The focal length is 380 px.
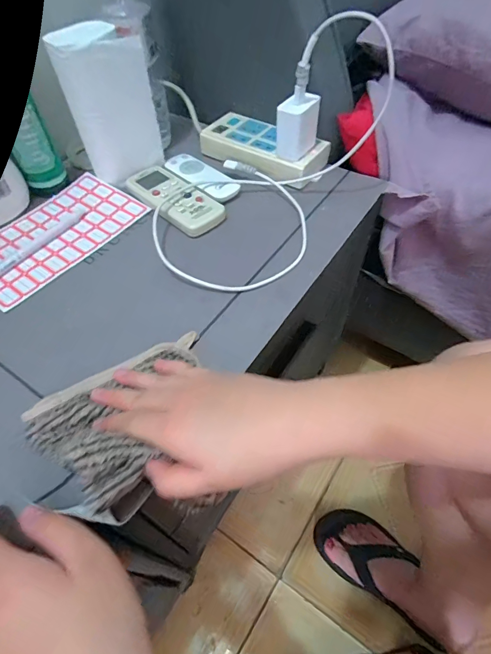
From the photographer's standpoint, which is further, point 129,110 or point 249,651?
point 249,651

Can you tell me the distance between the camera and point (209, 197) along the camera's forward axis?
0.45m

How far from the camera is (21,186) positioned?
0.45 meters

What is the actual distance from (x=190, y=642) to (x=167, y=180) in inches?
26.56

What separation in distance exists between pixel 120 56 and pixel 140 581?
71.2cm

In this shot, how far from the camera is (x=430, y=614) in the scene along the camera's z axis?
52.7 cm

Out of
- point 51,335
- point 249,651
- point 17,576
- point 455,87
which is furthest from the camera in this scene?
point 249,651

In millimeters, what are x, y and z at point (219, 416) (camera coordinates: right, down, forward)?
(-16, 57, 238)

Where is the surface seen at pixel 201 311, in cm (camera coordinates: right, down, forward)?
(-4.4, -1.5, 37.3)

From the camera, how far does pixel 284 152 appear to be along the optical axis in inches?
18.02

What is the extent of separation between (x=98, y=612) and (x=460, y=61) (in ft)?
2.16

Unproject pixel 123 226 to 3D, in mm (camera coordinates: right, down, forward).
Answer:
(-141, -116, 435)

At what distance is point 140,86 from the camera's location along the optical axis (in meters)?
0.41

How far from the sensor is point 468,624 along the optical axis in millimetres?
513

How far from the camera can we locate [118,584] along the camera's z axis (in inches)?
7.96

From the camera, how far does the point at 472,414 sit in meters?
0.24

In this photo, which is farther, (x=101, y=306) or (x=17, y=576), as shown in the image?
(x=101, y=306)

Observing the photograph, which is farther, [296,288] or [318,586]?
[318,586]

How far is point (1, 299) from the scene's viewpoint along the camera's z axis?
14.65 inches

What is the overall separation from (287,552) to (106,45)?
0.76m

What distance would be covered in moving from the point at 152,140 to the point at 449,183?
0.38 m

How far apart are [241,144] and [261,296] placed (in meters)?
0.23

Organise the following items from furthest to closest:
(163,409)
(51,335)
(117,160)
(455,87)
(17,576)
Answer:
1. (455,87)
2. (117,160)
3. (51,335)
4. (163,409)
5. (17,576)
